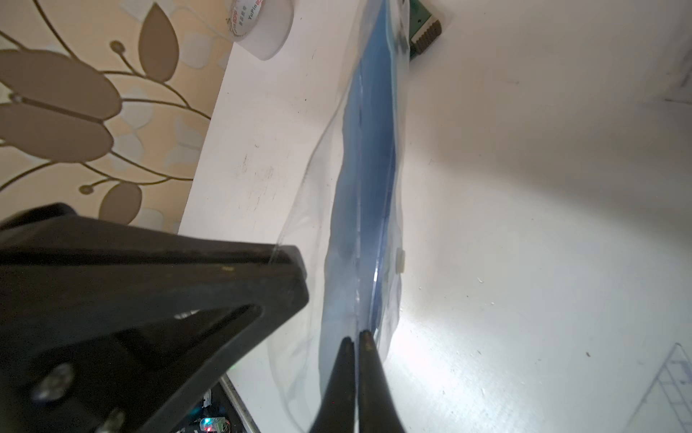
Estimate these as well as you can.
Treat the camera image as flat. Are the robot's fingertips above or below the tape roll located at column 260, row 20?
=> Below
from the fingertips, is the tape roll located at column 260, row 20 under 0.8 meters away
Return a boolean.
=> True
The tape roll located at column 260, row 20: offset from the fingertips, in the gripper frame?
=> Left by 0.128 meters, up by 0.159 meters and forward by 0.342 meters
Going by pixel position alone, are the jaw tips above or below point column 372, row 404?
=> Above
